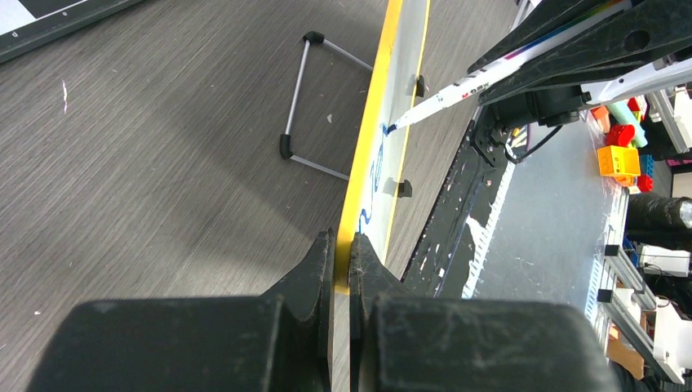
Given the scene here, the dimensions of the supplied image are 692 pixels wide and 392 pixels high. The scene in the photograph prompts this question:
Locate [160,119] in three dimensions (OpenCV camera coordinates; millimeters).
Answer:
(-161, -68, 305)

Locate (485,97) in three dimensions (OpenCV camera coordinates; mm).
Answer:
(81, -58, 203)

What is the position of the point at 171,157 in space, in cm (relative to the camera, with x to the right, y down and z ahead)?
(-15.2, -3.6, 30.7)

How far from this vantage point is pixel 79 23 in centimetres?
26.2

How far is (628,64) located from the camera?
0.557 ft

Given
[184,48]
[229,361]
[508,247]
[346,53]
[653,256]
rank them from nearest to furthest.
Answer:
1. [229,361]
2. [184,48]
3. [346,53]
4. [508,247]
5. [653,256]

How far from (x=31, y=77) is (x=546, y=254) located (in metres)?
0.74

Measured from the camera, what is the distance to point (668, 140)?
1.09m

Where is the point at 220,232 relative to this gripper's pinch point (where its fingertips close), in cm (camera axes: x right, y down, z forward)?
(-11.2, 1.3, 17.4)

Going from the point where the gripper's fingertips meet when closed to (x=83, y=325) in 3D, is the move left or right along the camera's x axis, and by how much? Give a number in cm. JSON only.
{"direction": "left", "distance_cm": 2.3}

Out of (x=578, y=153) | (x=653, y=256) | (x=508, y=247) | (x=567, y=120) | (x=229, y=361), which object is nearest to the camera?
(x=229, y=361)

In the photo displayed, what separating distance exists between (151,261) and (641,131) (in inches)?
43.39

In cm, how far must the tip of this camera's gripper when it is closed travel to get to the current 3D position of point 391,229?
29.7

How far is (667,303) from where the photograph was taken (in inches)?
34.64

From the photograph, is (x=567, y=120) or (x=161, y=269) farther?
(x=567, y=120)

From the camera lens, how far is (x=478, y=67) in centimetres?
19.7

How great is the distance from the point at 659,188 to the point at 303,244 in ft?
13.13

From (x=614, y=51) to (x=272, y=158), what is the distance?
11.24 inches

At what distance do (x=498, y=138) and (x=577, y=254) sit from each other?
1.107 ft

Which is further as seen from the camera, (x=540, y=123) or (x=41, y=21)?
(x=540, y=123)

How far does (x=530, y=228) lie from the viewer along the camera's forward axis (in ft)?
2.04

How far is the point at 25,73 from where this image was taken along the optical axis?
0.841ft

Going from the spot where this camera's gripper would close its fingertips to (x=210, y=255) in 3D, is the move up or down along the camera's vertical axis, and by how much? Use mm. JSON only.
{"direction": "down", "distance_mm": 33}

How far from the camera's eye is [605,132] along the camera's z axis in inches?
34.26

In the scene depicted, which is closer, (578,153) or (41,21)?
(41,21)

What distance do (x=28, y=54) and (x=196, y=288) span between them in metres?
0.22

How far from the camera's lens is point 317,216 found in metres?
0.38
